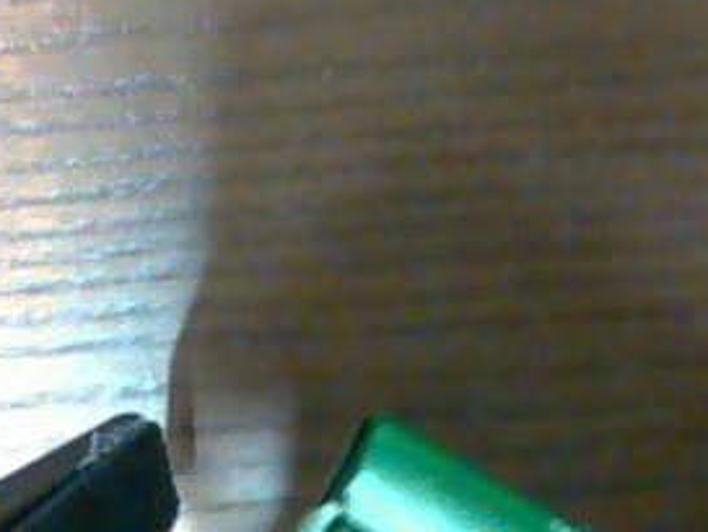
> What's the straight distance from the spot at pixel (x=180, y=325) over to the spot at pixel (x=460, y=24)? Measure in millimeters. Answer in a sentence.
Measured point to point, the spot at pixel (x=180, y=325) and the spot at pixel (x=460, y=24) are 49 mm apart.
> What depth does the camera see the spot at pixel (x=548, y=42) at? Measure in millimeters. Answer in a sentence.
From the look of it, the spot at pixel (x=548, y=42) is 89 mm from the camera.
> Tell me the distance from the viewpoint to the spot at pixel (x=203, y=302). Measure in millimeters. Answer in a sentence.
Relative to the camera, the spot at pixel (x=203, y=302) sits at a depth of 105 mm.
